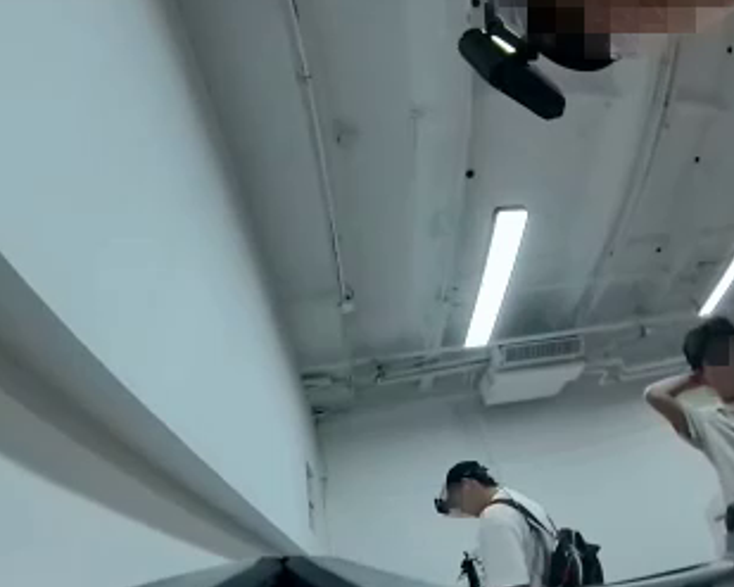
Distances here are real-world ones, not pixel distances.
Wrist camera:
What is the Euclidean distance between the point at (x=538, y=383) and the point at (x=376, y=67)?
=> 3.17 metres
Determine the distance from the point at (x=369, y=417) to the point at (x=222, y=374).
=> 3.01 metres
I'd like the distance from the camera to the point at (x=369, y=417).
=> 3.80 metres
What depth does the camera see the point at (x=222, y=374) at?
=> 1.04 metres
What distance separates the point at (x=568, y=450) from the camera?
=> 3.48 metres
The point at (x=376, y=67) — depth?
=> 1.94 metres
